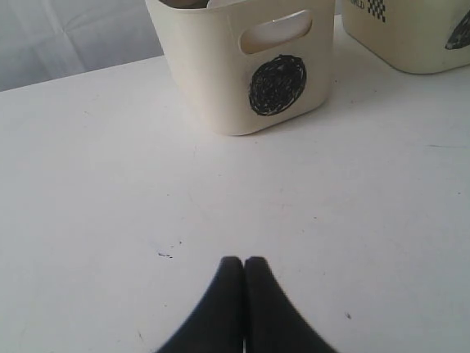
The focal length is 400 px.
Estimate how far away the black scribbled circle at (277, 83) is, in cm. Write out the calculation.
Physical span ≈ 7.2 cm
Opposite edges: (252, 109), (301, 60)
Apparent span = √((301 - 252)² + (109 - 60)²) = 69 px
Depth = focal length · physical span / apparent span = 400 · 7.2 / 69 = 41.7 cm
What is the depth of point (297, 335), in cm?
7.7
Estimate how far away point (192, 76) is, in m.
0.424
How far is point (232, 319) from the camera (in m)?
0.083
